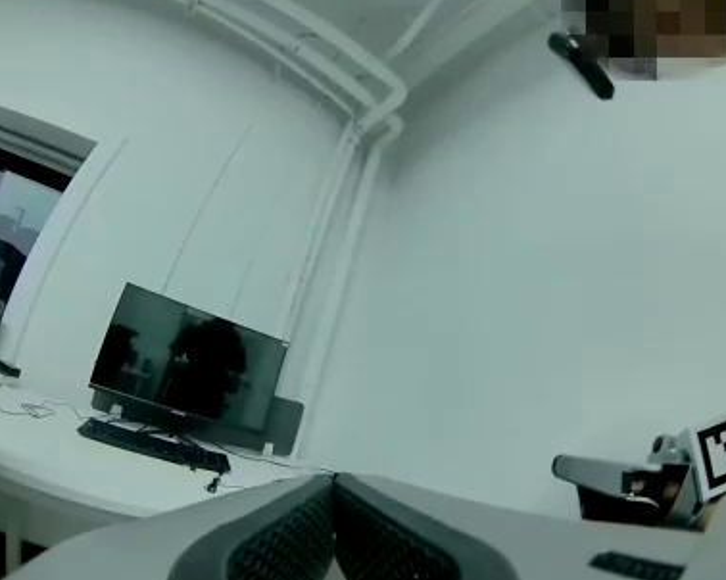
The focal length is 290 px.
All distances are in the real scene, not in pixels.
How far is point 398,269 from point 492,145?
2.663 feet

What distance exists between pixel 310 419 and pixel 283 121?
5.388 ft

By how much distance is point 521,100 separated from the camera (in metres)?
1.36

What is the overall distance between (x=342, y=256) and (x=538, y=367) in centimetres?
107.1

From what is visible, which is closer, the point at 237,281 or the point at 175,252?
the point at 175,252

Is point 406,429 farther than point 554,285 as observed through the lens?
Yes

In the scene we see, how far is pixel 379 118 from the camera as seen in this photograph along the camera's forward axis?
67.75 inches

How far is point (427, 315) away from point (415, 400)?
1.205ft

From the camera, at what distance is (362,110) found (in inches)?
71.77

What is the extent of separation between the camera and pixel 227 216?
1264 millimetres

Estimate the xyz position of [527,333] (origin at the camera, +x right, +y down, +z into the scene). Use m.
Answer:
(0.533, 0.125, 0.874)

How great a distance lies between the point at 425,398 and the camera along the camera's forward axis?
3.456 ft

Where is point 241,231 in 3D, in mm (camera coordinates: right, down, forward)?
(-562, -287, 1290)

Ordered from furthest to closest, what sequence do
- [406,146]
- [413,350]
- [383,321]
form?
[406,146]
[383,321]
[413,350]

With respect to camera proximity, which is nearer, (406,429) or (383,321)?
(406,429)

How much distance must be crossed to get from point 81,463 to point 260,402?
0.63 meters

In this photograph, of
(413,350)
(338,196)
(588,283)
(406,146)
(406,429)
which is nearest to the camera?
(588,283)

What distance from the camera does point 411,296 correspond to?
1373 millimetres

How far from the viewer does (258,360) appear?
0.98 metres

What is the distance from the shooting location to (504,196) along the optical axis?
1.20m

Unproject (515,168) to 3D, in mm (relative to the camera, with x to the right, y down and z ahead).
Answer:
(677, -556, 1213)

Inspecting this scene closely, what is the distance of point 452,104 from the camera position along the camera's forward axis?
1870 mm

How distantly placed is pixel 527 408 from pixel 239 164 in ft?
5.20
